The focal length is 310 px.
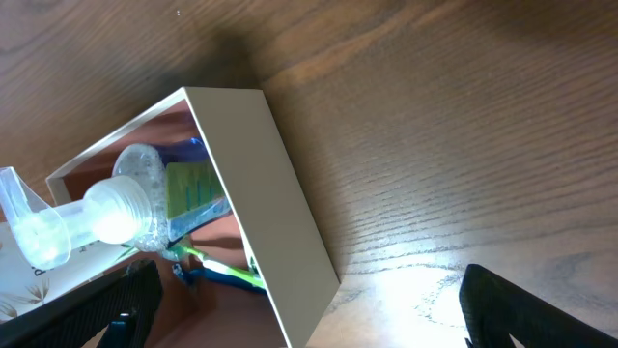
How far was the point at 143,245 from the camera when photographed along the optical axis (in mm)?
218

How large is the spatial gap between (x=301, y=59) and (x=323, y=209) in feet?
0.415

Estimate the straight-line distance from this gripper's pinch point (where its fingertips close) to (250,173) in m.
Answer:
0.136

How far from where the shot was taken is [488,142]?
21.2 cm

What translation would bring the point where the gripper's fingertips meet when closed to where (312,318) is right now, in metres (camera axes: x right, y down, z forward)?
(0.005, 0.072, 0.134)

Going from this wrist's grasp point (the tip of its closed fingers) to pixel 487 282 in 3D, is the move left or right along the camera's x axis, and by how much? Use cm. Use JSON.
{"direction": "right", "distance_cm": 4.8}

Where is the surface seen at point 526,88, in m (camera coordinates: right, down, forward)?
(0.140, -0.054, 0.197)

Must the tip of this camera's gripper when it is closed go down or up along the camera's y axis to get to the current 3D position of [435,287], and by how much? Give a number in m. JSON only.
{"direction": "down", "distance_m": 0.056}

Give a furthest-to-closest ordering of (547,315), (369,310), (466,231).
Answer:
(369,310)
(466,231)
(547,315)

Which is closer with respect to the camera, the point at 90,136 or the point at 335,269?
the point at 335,269

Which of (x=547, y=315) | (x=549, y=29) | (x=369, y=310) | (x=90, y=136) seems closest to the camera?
(x=547, y=315)

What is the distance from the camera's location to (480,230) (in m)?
0.226

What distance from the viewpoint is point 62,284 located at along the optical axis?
21.7 cm

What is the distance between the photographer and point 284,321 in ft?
0.659

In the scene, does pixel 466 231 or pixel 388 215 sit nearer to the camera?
pixel 466 231

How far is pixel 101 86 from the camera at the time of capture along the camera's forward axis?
357 mm

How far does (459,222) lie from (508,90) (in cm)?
9.7

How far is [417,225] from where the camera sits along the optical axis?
24.3cm

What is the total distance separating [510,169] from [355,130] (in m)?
0.110

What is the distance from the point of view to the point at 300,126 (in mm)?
266

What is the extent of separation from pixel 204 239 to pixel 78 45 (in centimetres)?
26.8

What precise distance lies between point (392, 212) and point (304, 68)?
136 mm

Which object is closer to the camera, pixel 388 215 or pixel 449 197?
pixel 449 197

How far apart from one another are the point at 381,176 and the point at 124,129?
0.639 ft

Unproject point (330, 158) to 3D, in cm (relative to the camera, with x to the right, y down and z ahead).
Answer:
(2.0, -1.2, 26.1)

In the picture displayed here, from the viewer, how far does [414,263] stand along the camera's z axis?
0.250 m

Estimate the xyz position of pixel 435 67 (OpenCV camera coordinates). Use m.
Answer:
(0.090, -0.073, 0.216)
